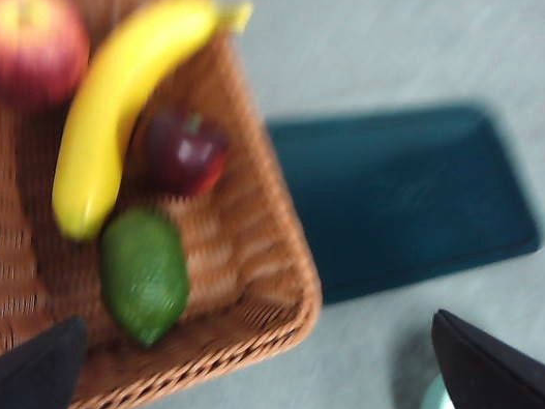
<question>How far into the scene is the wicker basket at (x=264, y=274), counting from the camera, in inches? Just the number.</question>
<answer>13.0</answer>
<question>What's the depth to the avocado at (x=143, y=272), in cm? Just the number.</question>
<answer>27.7</answer>
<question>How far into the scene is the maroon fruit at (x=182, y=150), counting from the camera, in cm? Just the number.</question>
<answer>30.1</answer>
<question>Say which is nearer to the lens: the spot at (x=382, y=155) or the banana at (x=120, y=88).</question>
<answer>banana at (x=120, y=88)</answer>
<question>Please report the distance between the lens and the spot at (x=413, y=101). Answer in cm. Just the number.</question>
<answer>47.5</answer>
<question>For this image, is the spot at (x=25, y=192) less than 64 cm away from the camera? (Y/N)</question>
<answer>Y</answer>
